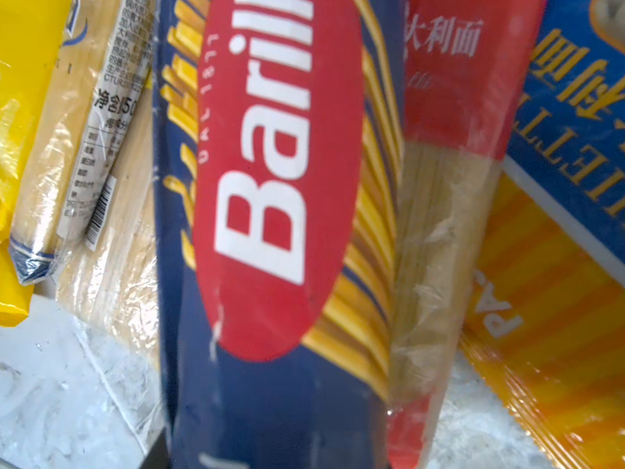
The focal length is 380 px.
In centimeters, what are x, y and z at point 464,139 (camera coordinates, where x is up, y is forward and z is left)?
(3.2, 14.1, -5.3)

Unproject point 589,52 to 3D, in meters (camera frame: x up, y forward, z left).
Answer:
(0.060, 0.141, -0.095)

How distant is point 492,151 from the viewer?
0.143 m

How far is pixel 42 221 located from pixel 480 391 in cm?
21.0

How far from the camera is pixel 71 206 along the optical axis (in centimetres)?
16.8

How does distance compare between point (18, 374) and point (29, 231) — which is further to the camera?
point (18, 374)

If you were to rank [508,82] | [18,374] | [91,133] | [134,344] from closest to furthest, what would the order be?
[508,82] → [91,133] → [134,344] → [18,374]

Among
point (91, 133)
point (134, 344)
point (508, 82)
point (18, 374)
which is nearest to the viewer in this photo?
point (508, 82)

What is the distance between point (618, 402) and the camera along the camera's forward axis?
0.152 meters

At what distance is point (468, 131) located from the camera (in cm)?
14.1

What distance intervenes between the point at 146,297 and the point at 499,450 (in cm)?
17.0

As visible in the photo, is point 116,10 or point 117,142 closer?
point 116,10

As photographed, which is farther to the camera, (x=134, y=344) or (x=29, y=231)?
(x=134, y=344)

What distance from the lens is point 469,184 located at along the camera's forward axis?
0.472ft

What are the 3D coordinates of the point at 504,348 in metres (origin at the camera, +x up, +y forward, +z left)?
(-0.041, 0.165, -0.074)

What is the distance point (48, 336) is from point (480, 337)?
253 mm

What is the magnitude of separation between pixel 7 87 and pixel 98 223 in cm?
7.9

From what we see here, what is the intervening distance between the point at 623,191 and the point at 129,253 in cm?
20.0

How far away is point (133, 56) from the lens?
16.2 cm

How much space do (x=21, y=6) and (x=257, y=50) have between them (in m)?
0.190

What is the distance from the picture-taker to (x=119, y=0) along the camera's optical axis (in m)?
0.147

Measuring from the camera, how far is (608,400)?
15.3cm

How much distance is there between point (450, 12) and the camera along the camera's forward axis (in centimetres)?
13.7
